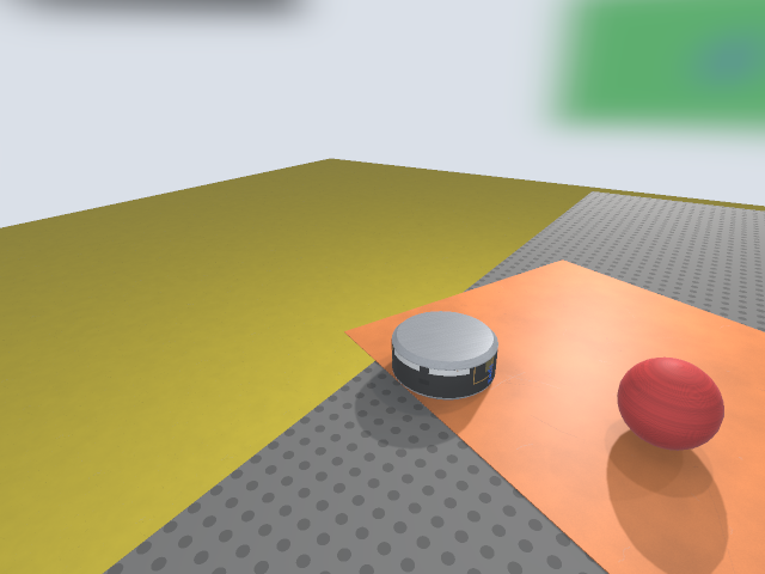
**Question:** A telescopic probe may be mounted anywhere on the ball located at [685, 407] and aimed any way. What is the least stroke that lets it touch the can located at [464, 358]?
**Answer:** 8.5 centimeters.

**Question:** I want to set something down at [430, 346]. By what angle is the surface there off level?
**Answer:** 0 degrees.

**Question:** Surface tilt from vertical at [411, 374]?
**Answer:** 0 degrees.

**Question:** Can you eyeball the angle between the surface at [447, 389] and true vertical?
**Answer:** 0 degrees.

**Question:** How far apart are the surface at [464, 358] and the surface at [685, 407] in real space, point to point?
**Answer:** 13.6 centimeters.

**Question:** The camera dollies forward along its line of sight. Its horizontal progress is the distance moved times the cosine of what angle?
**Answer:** 25 degrees.

